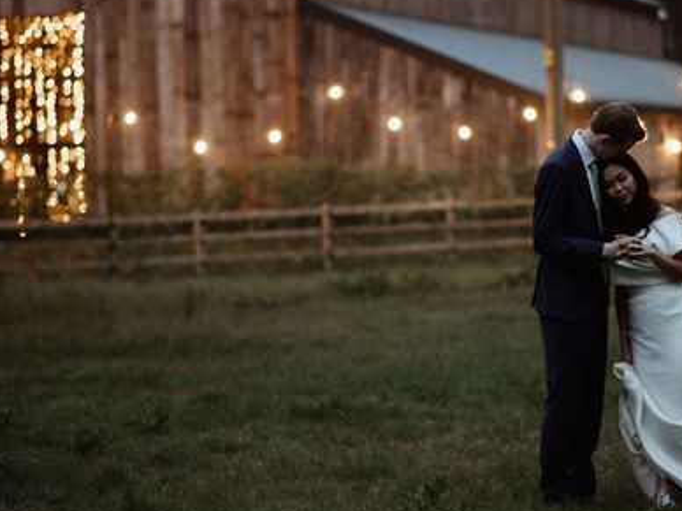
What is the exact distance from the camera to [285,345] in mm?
14735

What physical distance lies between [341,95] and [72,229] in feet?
21.8

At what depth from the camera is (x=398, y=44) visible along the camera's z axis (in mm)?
29966

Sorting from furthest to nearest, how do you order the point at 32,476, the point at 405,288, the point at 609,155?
1. the point at 405,288
2. the point at 32,476
3. the point at 609,155

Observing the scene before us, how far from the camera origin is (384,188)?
27841mm

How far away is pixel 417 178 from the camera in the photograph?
92.6 feet

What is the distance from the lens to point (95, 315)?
17.9 meters

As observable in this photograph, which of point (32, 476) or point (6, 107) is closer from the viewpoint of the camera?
point (32, 476)

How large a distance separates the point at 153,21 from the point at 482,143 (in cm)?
698

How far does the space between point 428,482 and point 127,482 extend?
5.70ft

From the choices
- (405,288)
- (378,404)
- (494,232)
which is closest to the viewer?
(378,404)

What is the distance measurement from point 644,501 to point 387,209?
17.5 m

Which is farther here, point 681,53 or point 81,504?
point 681,53

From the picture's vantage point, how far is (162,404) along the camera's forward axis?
37.5 ft

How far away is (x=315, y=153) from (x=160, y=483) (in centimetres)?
2203

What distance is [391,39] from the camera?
30.0 metres

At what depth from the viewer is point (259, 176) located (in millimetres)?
27877

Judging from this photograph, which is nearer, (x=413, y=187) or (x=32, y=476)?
(x=32, y=476)

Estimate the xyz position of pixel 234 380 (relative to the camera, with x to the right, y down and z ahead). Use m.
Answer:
(-0.85, 1.00, 12.52)

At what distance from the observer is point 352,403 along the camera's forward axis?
437 inches

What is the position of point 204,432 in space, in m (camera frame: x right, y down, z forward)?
(-0.89, 1.16, 10.29)

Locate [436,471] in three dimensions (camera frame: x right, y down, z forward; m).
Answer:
(0.54, 1.21, 8.75)

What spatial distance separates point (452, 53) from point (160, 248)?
320 inches
